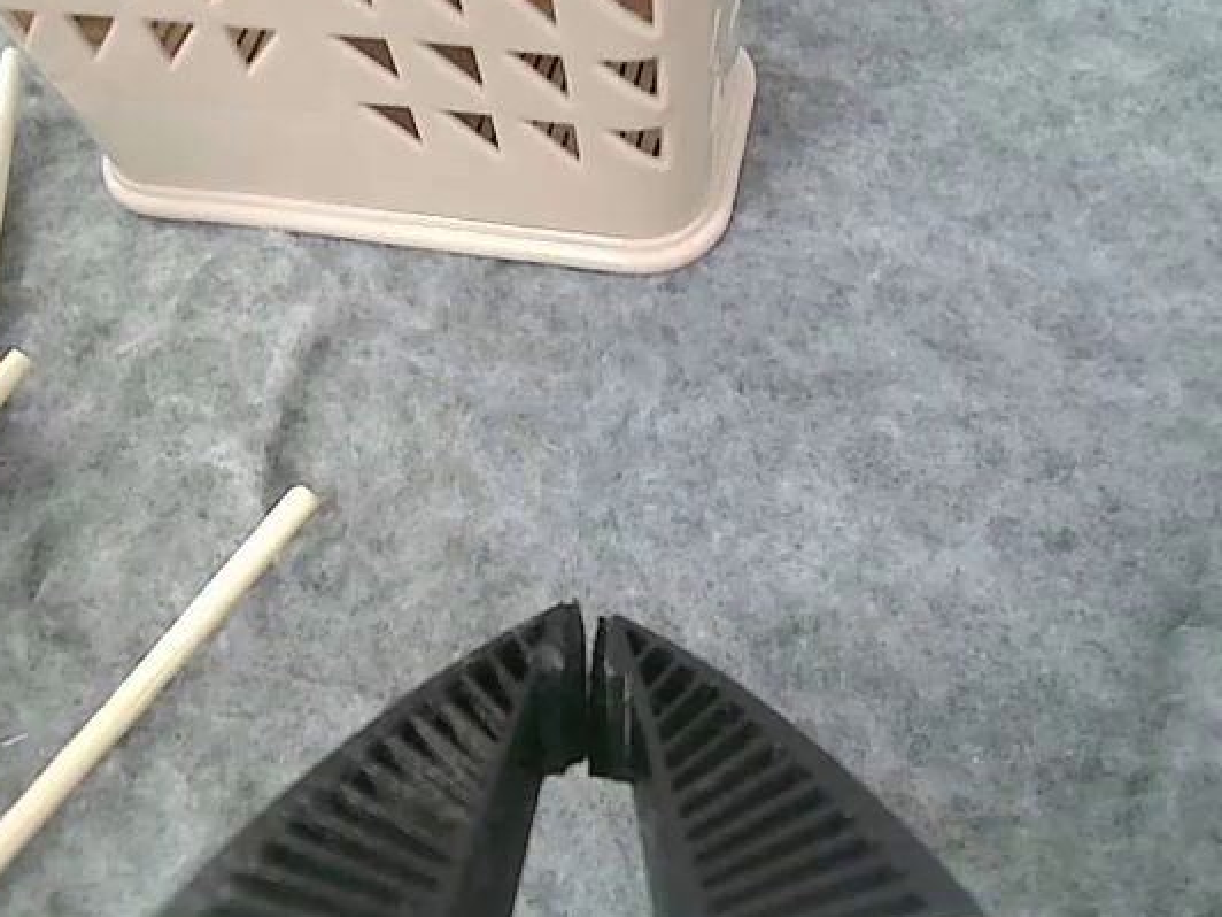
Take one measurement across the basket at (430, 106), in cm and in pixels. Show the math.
Actual size ≈ 14.3 cm
Opposite edges: (53, 86), (754, 86)
Size in pixels = 754 - 53 = 701 px
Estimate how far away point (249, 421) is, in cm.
20.3
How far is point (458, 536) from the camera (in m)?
0.190
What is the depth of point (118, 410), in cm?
20.6
